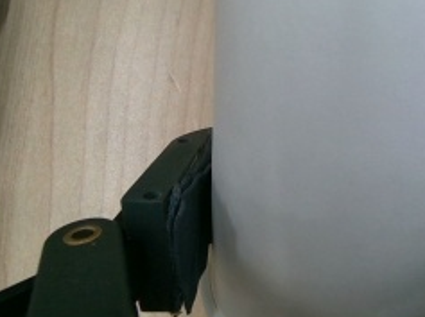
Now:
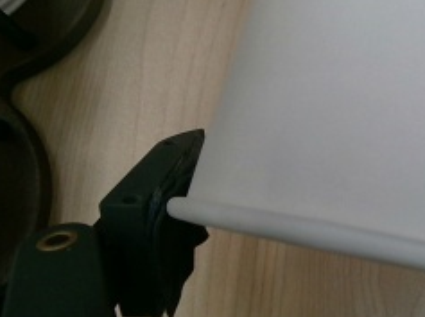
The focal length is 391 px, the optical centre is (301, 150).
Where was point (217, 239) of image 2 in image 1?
hidden
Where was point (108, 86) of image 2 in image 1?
[12, 102]
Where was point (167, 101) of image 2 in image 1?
[86, 112]
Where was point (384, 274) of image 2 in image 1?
hidden
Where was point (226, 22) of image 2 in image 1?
[150, 14]
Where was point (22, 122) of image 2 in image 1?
out of view
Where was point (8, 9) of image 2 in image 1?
out of view
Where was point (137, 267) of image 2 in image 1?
on the gripper
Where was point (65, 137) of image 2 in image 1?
out of view
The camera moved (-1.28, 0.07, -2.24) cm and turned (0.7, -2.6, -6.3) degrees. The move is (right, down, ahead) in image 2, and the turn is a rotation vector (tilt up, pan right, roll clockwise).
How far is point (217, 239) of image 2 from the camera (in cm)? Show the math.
In image 1: hidden, so can't triangulate
Estimated depth: about 16.0 cm
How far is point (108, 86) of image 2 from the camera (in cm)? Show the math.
In image 1: (12, 102)
Lens distortion: small
Without the rotation = (12, 102) rotated by (-0.7, 2.6, 6.3) degrees = (45, 79)
Shift in x = 45 - 108 = -63 px
Pixels from centre = 45 - 301 = -256 px
Depth = (focal length * move right - pixels from centre * move ahead) / shift = (391 * (-1.28) - (-256) * (-2.24)) / (-63) = (-500.48 - 573.44) / (-63) = -1073.92 / (-63) = 17.0 cm
